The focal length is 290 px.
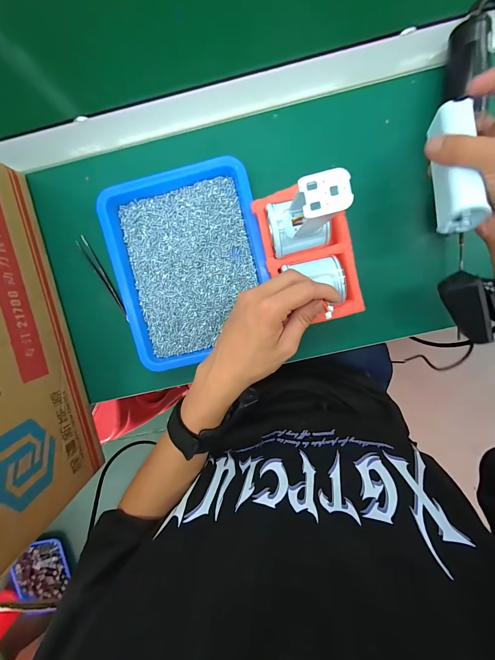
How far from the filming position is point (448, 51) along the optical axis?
0.31 metres

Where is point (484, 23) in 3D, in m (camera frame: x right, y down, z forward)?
(0.236, -0.305, 0.287)

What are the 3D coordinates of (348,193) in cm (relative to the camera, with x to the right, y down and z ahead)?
(6.6, -8.9, 18.7)

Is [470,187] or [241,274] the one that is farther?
[241,274]

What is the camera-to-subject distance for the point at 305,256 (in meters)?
0.31

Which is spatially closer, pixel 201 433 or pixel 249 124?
pixel 201 433

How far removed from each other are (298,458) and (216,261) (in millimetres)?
242

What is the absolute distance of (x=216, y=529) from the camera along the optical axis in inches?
9.56

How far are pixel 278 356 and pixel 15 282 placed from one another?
0.922ft

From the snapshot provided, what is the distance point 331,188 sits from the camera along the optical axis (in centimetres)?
18.6

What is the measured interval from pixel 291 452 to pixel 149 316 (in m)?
0.23

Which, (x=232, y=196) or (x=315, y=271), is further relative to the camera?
(x=232, y=196)

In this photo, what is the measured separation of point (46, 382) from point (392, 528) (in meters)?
0.35

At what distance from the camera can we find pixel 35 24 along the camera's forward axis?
0.52 metres

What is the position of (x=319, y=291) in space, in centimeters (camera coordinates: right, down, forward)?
(6.0, -3.2, 24.1)

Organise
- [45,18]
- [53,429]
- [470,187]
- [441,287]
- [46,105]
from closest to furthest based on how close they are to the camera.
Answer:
[470,187] → [441,287] → [53,429] → [45,18] → [46,105]

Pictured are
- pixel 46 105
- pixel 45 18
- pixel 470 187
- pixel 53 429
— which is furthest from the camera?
pixel 46 105

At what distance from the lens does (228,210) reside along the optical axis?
0.34 meters

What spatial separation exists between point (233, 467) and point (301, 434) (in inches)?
3.39

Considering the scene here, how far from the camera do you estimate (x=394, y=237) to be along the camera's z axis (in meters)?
0.36

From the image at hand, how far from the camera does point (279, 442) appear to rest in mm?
328

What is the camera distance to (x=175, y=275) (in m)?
0.35

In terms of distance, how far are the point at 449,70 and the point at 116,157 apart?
38.3 centimetres
